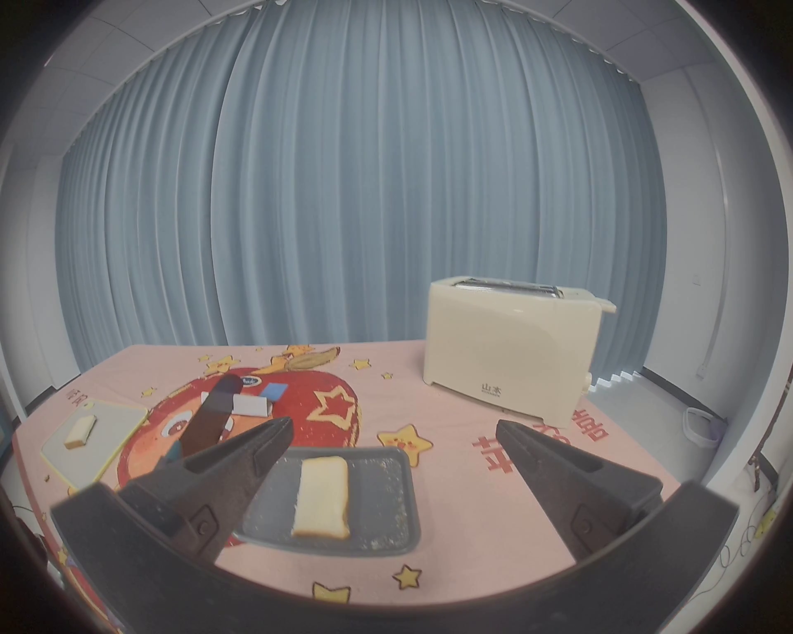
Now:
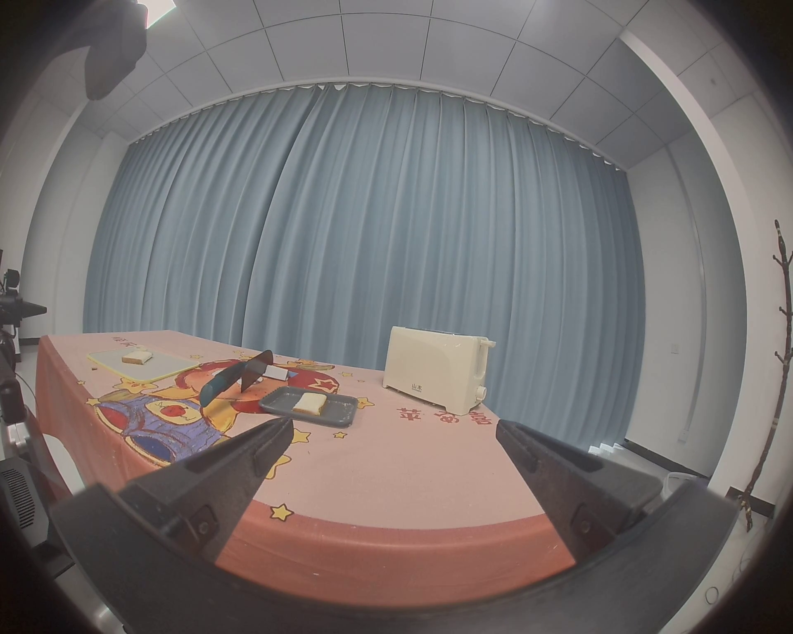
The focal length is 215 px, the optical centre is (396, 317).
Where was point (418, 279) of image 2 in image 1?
[424, 205]
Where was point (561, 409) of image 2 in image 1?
hidden
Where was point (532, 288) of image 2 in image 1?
[559, 207]
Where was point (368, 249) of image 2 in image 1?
[352, 176]
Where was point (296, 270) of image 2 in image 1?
[265, 221]
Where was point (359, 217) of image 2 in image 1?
[334, 136]
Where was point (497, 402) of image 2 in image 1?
hidden
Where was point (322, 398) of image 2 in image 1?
[340, 472]
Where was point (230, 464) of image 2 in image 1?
on the gripper
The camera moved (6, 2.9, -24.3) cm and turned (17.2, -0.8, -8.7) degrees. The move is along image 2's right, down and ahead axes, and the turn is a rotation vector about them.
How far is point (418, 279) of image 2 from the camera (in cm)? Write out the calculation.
Match in image 1: (424, 205)
Lens distortion: too large to triangulate
Estimated depth: about 119.8 cm
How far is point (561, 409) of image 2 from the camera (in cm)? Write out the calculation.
Match in image 1: hidden, so can't triangulate
Estimated depth: about 123.4 cm
